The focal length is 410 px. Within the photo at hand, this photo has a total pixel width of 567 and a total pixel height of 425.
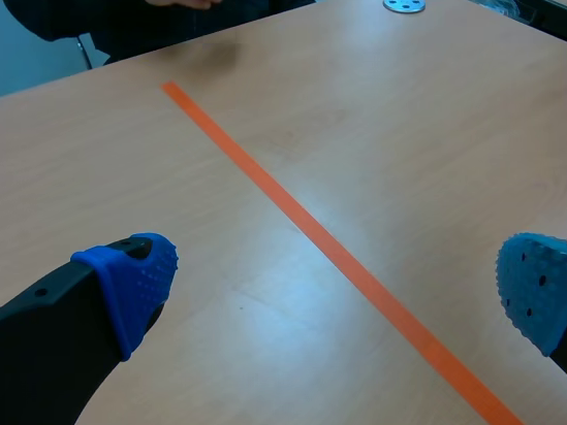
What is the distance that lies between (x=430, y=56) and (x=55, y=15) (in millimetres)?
537

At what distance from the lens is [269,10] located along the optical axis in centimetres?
78.4

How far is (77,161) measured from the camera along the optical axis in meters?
0.45

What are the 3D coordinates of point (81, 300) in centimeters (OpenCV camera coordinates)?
(-3.9, 1.7, 8.0)

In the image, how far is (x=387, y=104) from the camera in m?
0.52

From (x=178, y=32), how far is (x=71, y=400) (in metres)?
0.71

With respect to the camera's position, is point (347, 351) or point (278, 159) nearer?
point (347, 351)

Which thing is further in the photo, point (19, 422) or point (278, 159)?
point (278, 159)

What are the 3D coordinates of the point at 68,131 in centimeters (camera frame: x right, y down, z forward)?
(-24.9, -9.4, 48.8)

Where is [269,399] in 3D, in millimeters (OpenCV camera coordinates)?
(-10, 135, 286)

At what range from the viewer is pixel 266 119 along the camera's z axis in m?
0.50

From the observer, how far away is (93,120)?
0.50 metres

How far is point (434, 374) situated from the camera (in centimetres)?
29.4

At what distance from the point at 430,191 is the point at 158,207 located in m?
0.28

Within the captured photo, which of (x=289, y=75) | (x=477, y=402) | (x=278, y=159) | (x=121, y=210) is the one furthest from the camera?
(x=289, y=75)

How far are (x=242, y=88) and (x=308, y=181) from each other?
188mm

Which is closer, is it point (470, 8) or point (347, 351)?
point (347, 351)

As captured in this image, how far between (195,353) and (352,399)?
0.12 metres

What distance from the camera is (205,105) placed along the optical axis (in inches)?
20.39

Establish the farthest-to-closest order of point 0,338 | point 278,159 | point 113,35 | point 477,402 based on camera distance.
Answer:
1. point 113,35
2. point 278,159
3. point 477,402
4. point 0,338

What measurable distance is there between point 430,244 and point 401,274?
0.05m

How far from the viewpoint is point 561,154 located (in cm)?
45.5

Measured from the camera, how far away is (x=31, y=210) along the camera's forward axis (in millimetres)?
408
